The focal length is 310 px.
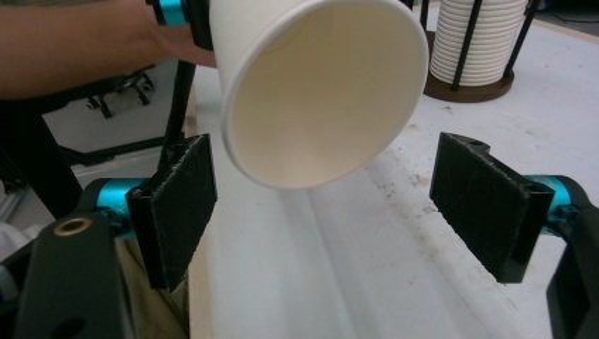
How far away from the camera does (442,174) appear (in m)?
0.106

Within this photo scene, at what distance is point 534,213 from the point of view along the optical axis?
0.071 m

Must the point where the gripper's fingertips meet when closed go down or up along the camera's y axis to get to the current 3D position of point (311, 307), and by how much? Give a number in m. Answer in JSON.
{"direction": "down", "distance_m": 0.073}

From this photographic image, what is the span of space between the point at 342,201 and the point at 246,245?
0.264ft

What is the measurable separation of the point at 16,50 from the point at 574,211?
40.8 centimetres

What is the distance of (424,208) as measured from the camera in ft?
0.741

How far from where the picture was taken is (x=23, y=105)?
0.355 m

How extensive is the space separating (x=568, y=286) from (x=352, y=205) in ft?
0.566

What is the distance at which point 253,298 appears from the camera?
0.191 meters

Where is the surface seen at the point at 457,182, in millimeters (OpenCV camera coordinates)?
(51, 4, 98)

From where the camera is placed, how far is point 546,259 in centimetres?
18.5

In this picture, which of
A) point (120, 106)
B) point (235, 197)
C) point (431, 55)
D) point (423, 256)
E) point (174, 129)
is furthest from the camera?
point (120, 106)

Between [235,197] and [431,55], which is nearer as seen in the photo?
[235,197]

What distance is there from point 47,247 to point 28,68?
331mm

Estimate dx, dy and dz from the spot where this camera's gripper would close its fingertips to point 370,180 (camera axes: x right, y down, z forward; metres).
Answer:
(0.051, 0.000, 0.142)

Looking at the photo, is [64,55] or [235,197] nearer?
[235,197]

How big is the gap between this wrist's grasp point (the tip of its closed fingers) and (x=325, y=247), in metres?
0.109

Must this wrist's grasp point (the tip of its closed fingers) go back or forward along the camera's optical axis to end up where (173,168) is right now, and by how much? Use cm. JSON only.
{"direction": "back", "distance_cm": 2.7}

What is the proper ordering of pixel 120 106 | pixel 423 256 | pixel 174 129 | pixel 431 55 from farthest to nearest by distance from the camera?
pixel 120 106 → pixel 174 129 → pixel 431 55 → pixel 423 256

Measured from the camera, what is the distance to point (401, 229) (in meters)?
0.214

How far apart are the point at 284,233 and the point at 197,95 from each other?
10.59 inches

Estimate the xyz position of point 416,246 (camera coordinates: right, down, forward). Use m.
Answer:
(0.078, 0.051, 0.203)

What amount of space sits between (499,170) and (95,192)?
109mm

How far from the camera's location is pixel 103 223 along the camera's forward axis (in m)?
0.068

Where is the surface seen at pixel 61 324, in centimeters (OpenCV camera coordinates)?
(-3.5, 2.3, 4.5)

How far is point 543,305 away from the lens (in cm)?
16.7

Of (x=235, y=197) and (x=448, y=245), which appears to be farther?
(x=235, y=197)
